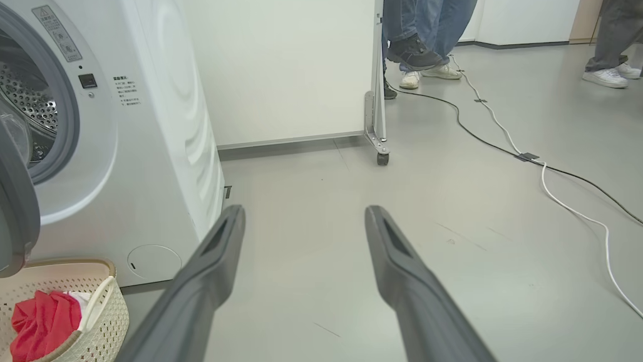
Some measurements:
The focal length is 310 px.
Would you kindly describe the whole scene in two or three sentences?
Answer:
A white front-loading washing machine with its door open stands on the left, with a basket of laundry in front of it. Two grey gripper fingers reach in from the bottom over a smooth grey floor. In the background there is a white panel on a wheeled stand, some people's legs and feet, and black and white cables running across the floor.
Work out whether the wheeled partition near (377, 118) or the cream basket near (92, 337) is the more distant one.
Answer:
The wheeled partition is further away.
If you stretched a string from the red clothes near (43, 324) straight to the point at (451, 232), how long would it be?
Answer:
I get 0.882 m.
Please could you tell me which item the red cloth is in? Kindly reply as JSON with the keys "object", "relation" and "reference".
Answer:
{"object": "red cloth", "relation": "in", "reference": "cream laundry basket"}
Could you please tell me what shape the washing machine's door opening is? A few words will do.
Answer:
Round, like a circle
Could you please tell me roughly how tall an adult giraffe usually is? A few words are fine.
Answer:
About 4.5 to 5.5 metres
